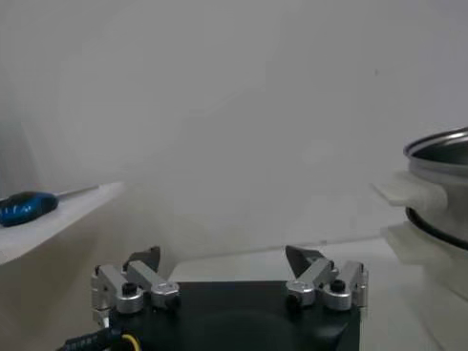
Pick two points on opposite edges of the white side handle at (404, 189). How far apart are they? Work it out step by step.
True span ≈ 6.7 cm
Endpoints: (377, 184), (446, 199)
Span in the image = √((446 − 377)² + (199 − 184)²) = 71 px
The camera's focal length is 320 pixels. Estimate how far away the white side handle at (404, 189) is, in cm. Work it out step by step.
Distance from the camera = focal length × true span ÷ span in the image = 320 × 6.7 ÷ 71 = 30.2 cm
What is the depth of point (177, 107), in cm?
67.0
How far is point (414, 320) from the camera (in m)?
0.391
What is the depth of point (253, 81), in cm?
62.8
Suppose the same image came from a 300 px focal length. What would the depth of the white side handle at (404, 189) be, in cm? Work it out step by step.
Distance from the camera = focal length × true span ÷ span in the image = 300 × 6.7 ÷ 71 = 28.3 cm
